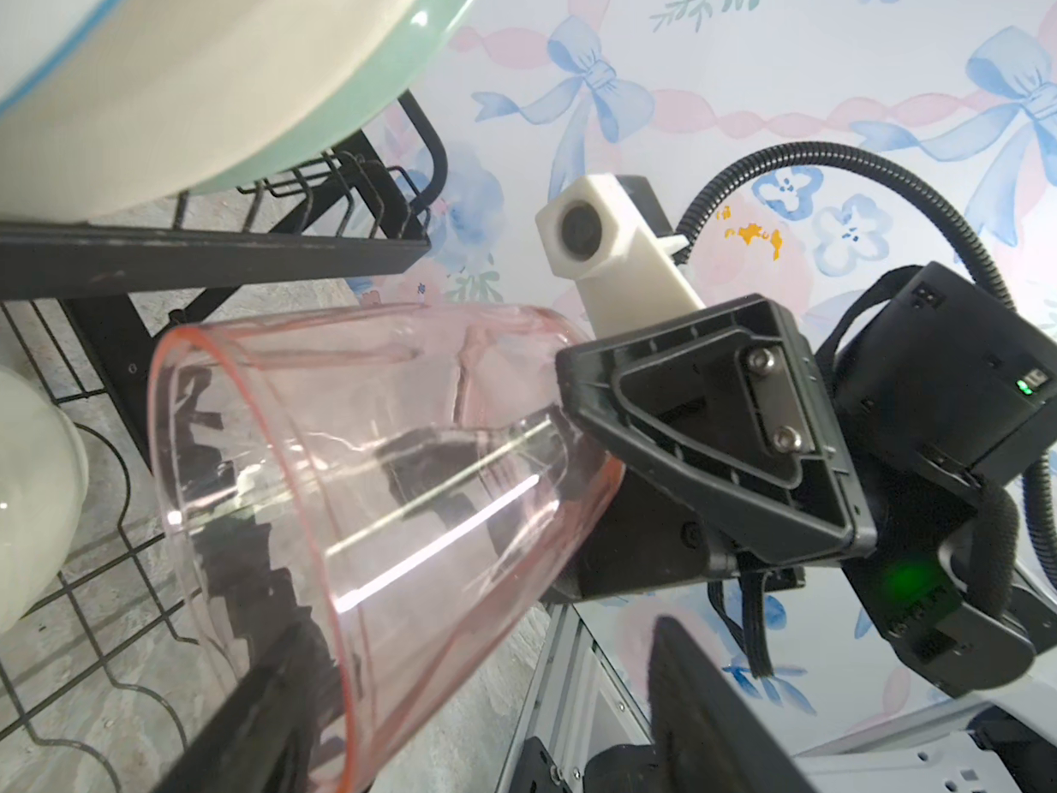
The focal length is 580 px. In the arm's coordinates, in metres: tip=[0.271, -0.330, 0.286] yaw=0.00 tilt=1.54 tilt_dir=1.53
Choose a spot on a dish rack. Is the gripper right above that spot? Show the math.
Dish rack: at (55, 724)
Going straight down, the gripper lands at: (425, 684)
Gap right in the image ≈ 0.016 m (as if seen from straight overhead; perspective puts the point's pixel left of the landing spot)
Gap up in the image ≈ 0.089 m (as if seen from straight overhead; perspective puts the point's pixel below the landing spot)
Image right, in the arm's axes = (cos(yaw), sin(yaw)) = (cos(0.00), sin(0.00)) = (1.000, 0.000)
Image up, in the arm's axes = (-sin(yaw), cos(yaw)) = (0.000, 1.000)
Move = gap right × image right + gap up × image up = 0.016 × (1.000, 0.000) + 0.089 × (0.000, 1.000) = (0.016, 0.089) m
Goal = tip + move = (0.271, -0.330) + (0.016, 0.089) = (0.287, -0.241) m
Distance to move = √(0.016² + 0.089²) = 0.090 m
Lined up (within 0.02 m)? 0.090 ≥ 0.02, so no
